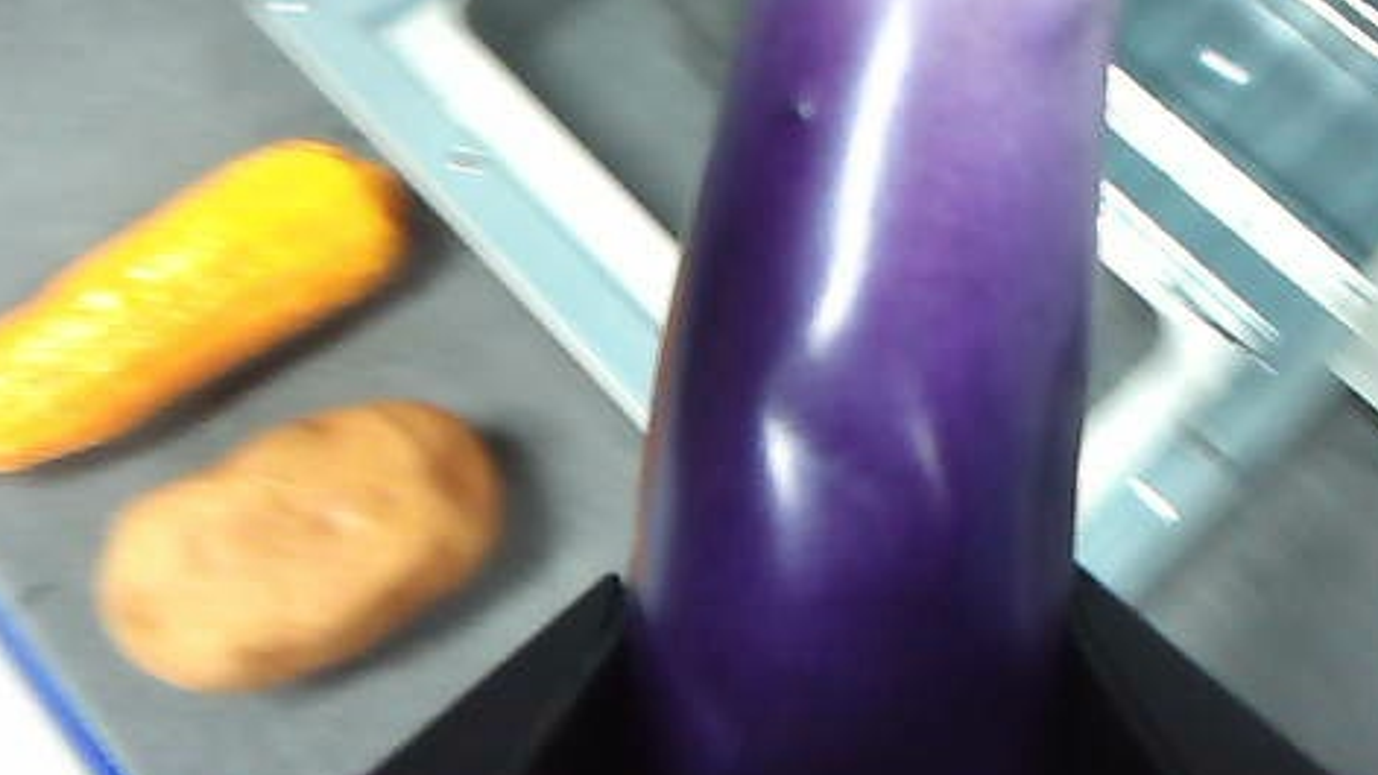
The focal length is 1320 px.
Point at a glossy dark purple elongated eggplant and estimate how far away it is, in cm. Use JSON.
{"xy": [885, 361], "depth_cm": 8.8}
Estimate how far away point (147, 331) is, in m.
0.350
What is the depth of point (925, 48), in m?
0.090
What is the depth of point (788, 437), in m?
0.088
